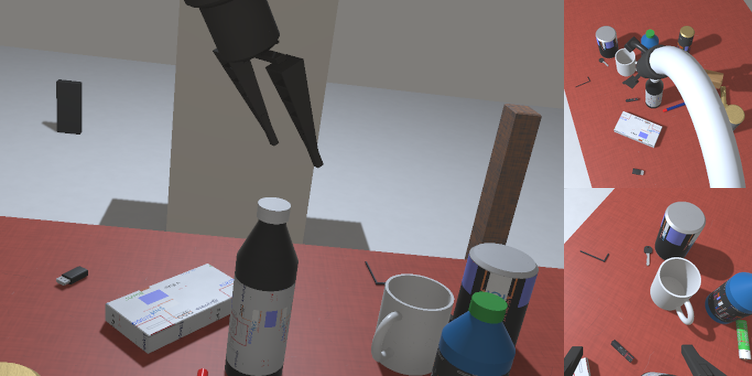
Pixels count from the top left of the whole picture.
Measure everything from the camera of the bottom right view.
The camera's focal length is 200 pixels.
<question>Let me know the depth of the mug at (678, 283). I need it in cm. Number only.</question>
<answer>40.8</answer>
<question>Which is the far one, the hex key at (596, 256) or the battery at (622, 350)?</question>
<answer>hex key</answer>
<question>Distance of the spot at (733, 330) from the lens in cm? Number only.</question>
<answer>39.9</answer>
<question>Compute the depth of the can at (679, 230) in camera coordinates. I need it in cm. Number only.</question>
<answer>32.9</answer>
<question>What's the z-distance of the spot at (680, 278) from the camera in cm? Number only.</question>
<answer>39.6</answer>
